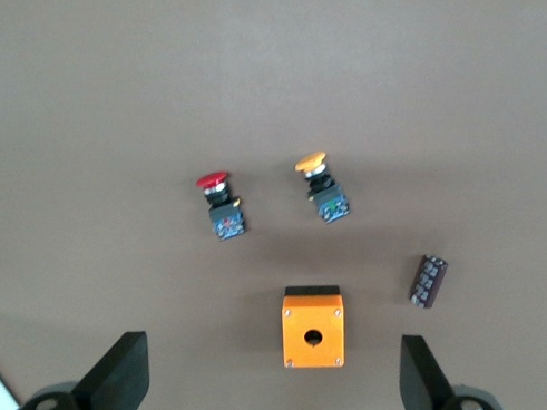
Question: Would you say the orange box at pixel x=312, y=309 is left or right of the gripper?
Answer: In the photo, the orange box at pixel x=312, y=309 is found to the right of the gripper.

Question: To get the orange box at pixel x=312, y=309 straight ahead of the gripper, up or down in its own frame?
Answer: In gripper coordinates, the vertical direction toward the orange box at pixel x=312, y=309 is down.

